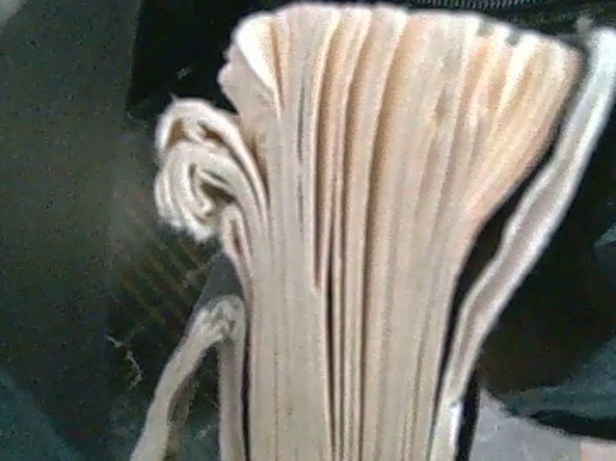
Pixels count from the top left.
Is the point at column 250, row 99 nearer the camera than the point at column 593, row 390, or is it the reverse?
The point at column 250, row 99
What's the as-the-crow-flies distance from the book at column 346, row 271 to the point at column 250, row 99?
1.7 centimetres
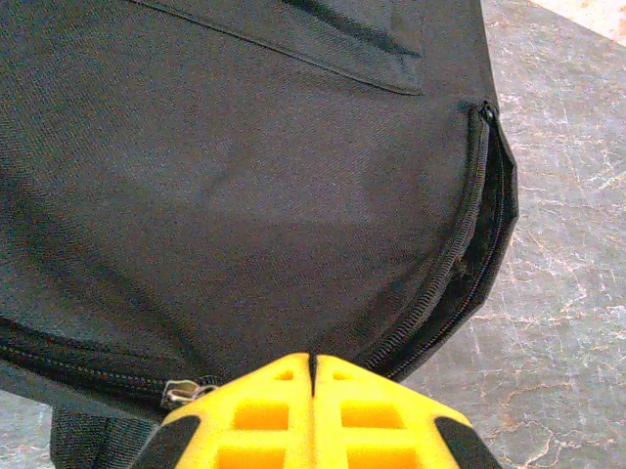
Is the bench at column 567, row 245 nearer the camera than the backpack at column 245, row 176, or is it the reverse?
The backpack
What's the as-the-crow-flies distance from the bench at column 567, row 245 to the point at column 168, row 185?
33.9 centimetres
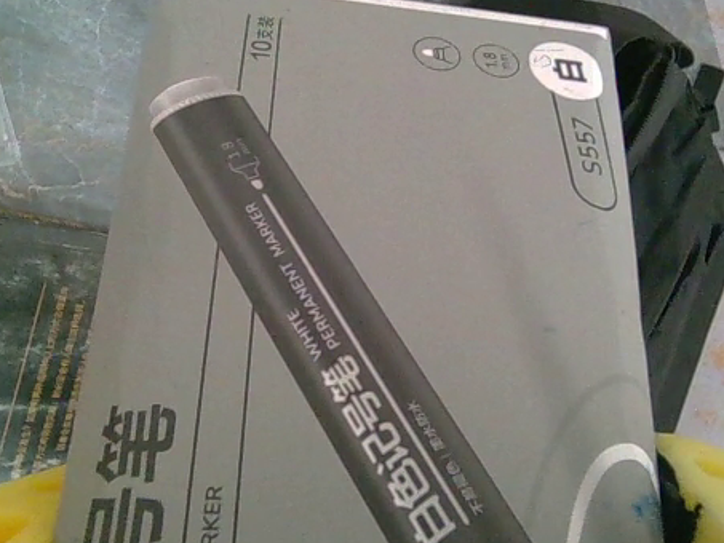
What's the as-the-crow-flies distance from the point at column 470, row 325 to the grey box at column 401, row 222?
1.7 centimetres
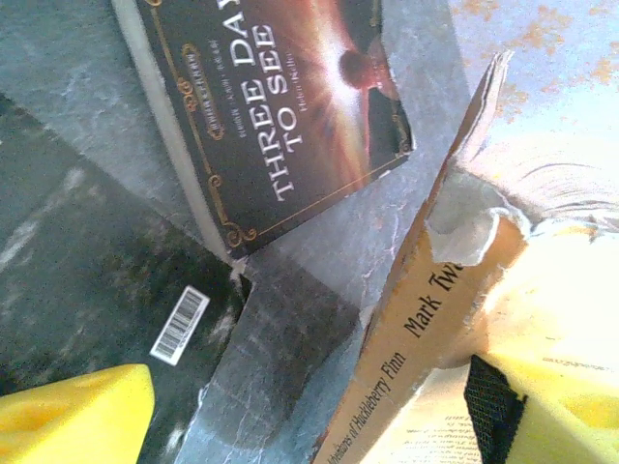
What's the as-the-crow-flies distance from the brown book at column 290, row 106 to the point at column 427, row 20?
31.5 centimetres
